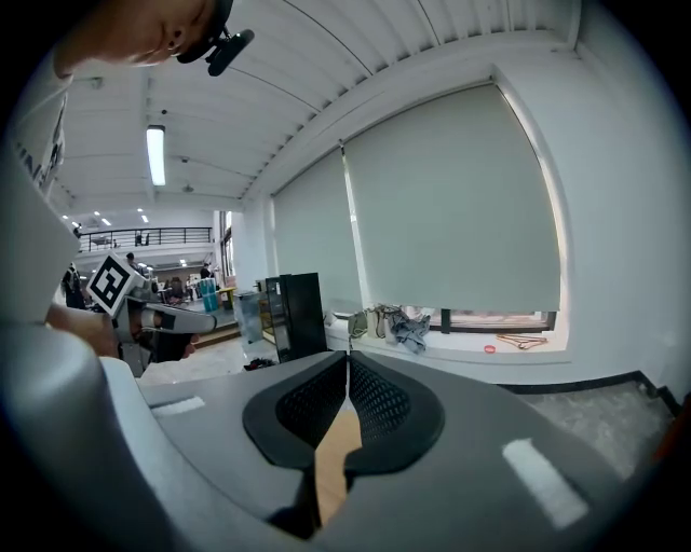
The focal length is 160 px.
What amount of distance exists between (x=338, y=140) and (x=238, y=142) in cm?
141.3

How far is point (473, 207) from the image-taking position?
998 mm

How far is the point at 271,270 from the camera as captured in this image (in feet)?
9.36

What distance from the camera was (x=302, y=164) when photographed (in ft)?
6.88

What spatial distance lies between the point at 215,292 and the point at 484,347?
579.9 cm

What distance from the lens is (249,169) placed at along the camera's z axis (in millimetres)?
2342

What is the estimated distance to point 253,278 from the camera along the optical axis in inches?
131.22

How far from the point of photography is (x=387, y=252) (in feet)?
5.05

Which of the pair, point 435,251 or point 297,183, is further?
point 297,183

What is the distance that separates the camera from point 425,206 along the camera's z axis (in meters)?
1.24

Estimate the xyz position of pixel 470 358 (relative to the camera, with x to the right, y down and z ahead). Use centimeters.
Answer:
(91.5, 63.0, 93.2)

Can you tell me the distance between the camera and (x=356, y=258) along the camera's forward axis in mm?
1794

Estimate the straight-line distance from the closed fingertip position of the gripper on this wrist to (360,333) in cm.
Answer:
158.4

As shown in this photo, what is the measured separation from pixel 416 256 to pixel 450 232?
13.86 inches

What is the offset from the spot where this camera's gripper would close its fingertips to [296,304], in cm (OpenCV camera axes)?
(-43.5, 23.7, 131.2)

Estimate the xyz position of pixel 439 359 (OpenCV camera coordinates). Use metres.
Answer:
(0.747, 0.687, 1.083)

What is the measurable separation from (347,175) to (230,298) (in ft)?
14.58

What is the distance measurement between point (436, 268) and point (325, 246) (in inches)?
53.28

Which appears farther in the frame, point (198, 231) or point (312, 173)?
point (198, 231)

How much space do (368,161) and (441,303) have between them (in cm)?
159.1

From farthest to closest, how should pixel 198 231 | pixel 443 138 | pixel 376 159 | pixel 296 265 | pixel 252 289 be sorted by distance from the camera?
pixel 198 231 > pixel 252 289 > pixel 296 265 > pixel 376 159 > pixel 443 138

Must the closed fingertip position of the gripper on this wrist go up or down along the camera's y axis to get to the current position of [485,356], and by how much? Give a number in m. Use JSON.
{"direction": "down", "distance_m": 0.542}

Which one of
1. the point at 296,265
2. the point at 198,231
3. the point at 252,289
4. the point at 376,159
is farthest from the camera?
the point at 198,231

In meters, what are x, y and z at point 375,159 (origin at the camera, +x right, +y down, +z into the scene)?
(0.314, -1.190, 1.478)

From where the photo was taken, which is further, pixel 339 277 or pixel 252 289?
pixel 252 289

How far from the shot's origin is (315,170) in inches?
80.77

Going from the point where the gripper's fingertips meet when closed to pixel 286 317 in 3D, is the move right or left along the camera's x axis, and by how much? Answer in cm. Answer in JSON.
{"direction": "left", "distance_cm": 51.2}
